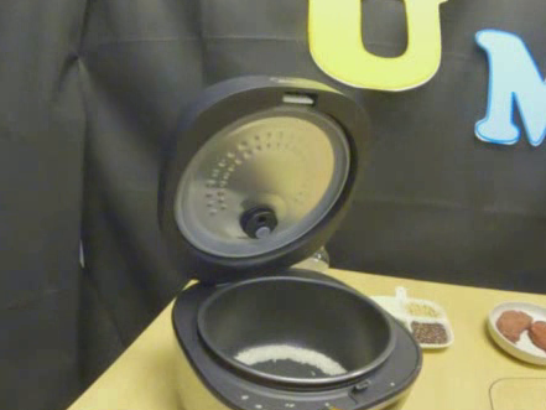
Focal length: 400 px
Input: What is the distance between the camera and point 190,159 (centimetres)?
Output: 39 centimetres.
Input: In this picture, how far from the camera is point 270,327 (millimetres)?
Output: 508 millimetres.
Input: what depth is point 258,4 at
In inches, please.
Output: 33 inches.
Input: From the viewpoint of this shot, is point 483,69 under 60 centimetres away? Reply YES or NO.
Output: NO.
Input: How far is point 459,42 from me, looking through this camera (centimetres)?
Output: 79 centimetres.
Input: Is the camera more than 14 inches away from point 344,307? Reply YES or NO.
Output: YES.
